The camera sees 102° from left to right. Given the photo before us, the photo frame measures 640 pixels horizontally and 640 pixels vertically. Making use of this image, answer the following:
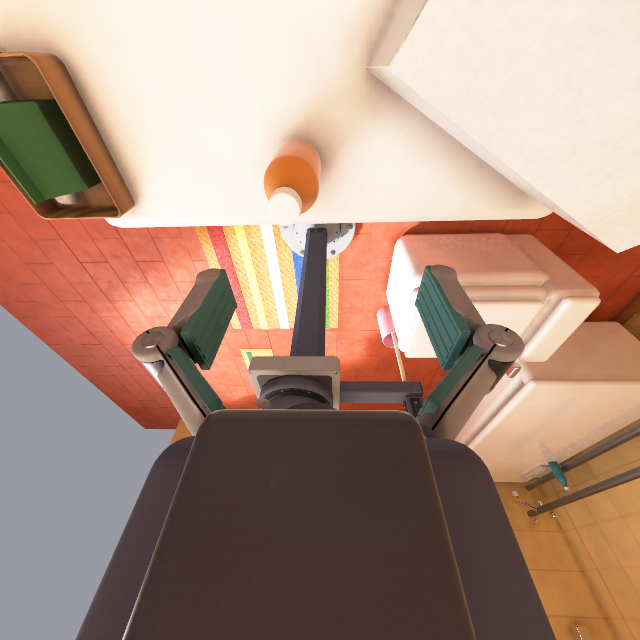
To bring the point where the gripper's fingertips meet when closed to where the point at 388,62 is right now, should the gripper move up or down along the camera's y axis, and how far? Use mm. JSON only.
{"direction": "up", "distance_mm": 154}

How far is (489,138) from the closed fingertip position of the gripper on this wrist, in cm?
17.8

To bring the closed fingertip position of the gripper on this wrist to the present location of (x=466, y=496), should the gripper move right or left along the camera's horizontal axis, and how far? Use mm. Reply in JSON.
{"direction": "right", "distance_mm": 24}

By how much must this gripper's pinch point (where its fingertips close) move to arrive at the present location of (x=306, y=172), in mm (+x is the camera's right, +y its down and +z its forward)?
(-16, -129, 125)

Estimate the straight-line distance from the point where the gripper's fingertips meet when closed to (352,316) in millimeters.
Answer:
1572

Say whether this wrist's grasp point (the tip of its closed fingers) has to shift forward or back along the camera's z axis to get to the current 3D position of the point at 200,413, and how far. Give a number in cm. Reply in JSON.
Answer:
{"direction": "back", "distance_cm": 5.7}

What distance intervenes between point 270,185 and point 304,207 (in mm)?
40

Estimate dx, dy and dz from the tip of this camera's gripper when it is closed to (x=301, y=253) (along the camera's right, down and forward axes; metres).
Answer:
(-0.096, -0.320, 1.188)

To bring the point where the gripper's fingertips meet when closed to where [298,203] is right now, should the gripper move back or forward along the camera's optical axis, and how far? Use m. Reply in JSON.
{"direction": "forward", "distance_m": 0.096}

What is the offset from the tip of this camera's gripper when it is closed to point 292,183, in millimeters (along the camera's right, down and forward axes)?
(-29, -113, 115)

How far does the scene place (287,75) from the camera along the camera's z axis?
0.283 metres

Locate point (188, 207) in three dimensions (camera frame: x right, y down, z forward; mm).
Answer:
(-194, -166, 386)

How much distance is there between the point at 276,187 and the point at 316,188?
0.045 m

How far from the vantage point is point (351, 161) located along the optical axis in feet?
1.111

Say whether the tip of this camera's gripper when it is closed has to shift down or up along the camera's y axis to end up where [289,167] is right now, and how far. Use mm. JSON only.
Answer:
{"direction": "up", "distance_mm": 131}

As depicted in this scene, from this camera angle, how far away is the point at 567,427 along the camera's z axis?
1.482 m

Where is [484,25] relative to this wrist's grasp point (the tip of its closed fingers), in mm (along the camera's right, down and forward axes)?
(89, -146, 10)

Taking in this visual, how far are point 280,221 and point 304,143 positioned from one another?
0.442ft

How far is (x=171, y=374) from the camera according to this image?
0.090m

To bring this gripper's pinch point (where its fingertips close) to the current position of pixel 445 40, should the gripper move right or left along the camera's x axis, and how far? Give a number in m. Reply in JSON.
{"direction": "right", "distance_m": 0.071}
